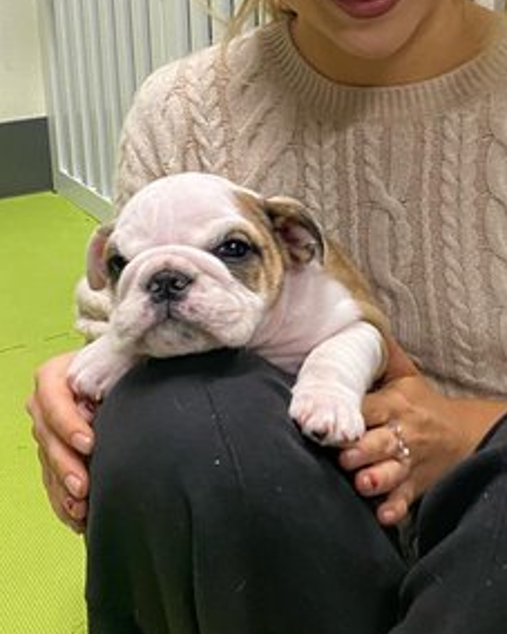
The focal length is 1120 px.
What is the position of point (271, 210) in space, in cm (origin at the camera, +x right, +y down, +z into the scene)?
(1, -7, 76)

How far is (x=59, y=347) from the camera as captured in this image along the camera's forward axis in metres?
1.74

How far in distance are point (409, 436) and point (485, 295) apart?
0.16m

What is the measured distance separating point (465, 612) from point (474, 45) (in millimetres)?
456

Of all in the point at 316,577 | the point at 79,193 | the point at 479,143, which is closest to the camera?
the point at 316,577

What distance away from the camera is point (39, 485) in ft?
4.67

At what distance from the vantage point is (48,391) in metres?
0.86

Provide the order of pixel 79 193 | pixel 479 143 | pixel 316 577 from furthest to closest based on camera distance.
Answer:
pixel 79 193, pixel 479 143, pixel 316 577

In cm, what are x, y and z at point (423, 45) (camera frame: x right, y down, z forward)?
(13, -22, 87)

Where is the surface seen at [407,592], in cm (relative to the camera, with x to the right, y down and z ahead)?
(9, 17, 69)

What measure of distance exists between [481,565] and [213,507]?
17 cm

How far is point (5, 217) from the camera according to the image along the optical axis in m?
2.28

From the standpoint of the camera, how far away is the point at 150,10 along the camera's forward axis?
185cm

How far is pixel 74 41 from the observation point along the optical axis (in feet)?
7.10

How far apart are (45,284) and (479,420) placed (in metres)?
1.28

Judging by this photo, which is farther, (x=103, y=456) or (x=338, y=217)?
(x=338, y=217)

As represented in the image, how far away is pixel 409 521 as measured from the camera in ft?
2.49

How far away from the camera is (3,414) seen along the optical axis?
1.58 meters

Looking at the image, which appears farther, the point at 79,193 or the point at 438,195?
the point at 79,193

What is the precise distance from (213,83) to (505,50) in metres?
0.25

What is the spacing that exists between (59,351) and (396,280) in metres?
0.93

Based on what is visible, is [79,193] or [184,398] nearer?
[184,398]

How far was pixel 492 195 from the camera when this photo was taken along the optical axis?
2.76 feet
